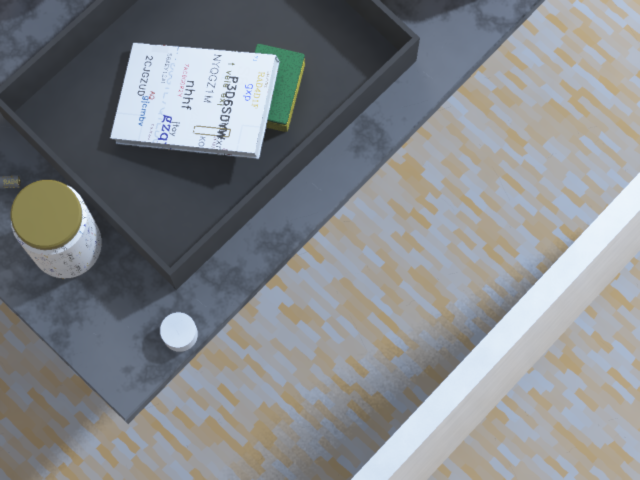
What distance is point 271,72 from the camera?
177.6 centimetres

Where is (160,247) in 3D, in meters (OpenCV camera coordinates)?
(-0.186, 0.009, 1.787)

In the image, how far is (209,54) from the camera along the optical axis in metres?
1.802

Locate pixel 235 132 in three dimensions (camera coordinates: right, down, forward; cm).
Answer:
(-9.7, -12.4, 176.3)

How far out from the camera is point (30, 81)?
1.798 meters

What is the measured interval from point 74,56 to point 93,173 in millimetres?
149

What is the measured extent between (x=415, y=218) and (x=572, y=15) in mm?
447

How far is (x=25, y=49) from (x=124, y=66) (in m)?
0.123

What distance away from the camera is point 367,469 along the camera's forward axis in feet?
3.786

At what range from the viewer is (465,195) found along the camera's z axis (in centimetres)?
251.4

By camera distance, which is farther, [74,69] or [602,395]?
[602,395]

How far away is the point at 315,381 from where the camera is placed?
243.9 cm

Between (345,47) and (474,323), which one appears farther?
(474,323)

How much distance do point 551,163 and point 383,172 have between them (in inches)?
10.94

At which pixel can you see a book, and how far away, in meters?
(195,100), 1.788 meters

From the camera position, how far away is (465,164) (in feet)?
8.291

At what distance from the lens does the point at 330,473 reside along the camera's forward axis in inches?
94.61
